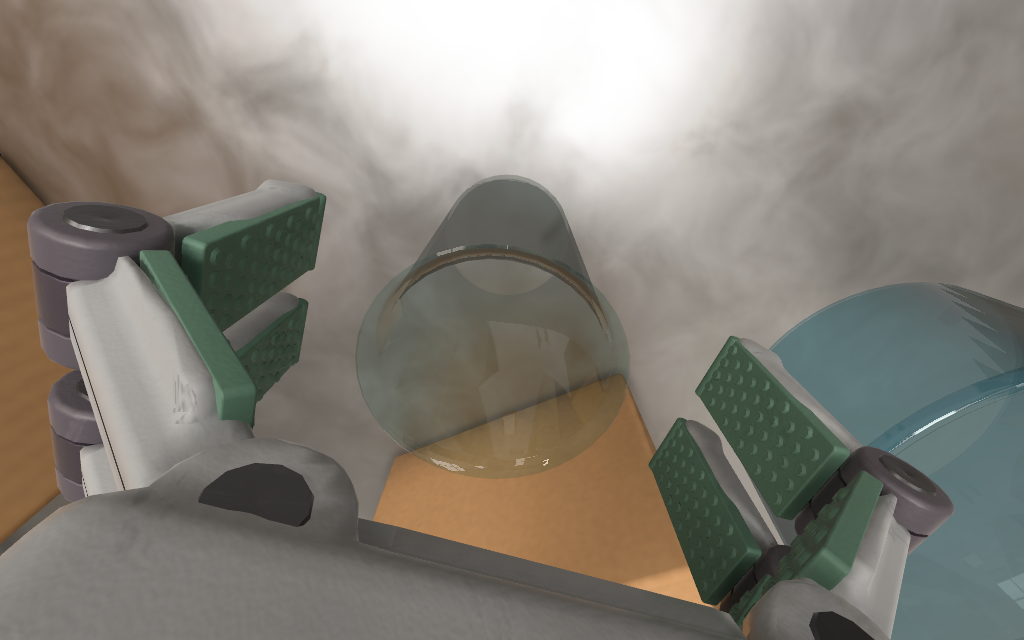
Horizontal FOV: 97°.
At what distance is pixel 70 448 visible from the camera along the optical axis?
73 mm

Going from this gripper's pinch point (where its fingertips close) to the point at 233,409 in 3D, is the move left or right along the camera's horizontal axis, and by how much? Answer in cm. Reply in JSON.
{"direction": "left", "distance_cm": 2.8}

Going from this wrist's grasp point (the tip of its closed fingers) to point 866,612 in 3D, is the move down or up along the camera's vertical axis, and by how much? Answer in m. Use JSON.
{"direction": "down", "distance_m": 0.028}

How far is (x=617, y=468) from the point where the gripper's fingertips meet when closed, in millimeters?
162

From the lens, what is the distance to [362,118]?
26.5cm

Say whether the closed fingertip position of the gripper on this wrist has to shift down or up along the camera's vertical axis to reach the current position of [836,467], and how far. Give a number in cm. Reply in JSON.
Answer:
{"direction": "down", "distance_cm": 2.1}

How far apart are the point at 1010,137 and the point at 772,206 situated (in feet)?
0.437

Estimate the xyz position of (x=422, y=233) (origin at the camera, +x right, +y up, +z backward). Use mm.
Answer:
(-58, 56, -294)

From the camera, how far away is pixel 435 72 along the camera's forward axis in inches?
9.98

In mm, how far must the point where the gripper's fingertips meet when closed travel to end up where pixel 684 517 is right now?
65

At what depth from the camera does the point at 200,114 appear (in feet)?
0.871

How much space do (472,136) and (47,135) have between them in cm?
25.7

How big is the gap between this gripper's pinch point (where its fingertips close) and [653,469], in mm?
62

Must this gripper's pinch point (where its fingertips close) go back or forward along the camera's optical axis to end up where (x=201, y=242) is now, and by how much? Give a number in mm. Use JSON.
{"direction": "back", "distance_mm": 58}

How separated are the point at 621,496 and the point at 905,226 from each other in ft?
0.816

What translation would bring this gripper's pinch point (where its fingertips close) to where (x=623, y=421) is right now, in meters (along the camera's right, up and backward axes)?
(0.072, -0.057, -0.159)

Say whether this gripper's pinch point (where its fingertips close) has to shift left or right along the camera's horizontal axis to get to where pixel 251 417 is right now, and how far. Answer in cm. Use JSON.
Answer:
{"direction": "left", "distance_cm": 2.8}

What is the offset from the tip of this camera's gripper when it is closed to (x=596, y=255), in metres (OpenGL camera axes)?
(0.057, 0.050, -0.169)

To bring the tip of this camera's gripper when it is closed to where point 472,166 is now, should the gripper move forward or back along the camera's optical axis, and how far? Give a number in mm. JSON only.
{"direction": "forward", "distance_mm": 146}

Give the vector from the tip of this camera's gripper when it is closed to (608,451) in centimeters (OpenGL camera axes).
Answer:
(5.9, -7.2, -14.3)
